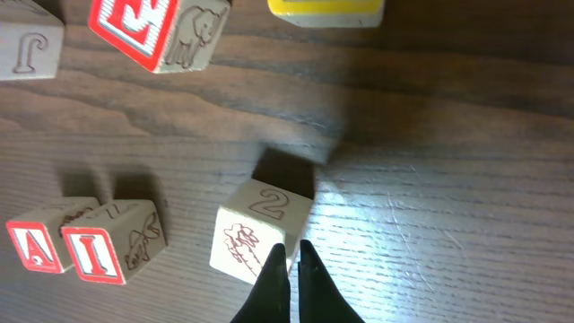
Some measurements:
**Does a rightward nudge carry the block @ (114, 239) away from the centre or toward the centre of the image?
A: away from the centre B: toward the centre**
B

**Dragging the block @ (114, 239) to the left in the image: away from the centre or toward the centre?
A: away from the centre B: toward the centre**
A

